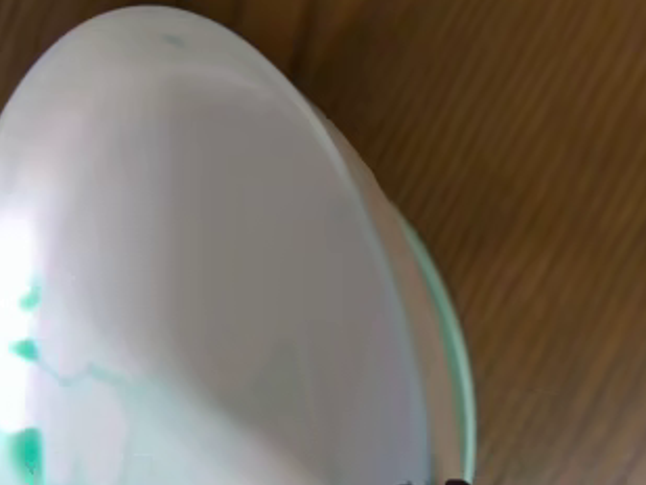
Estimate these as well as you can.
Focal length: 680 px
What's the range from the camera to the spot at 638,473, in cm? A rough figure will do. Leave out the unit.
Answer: 18
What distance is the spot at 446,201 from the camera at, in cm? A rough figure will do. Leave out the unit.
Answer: 20
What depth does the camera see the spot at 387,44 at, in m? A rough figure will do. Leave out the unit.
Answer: 0.21
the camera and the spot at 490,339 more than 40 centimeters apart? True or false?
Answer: false
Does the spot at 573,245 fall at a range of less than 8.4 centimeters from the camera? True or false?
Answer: false
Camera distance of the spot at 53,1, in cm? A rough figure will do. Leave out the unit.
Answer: 24
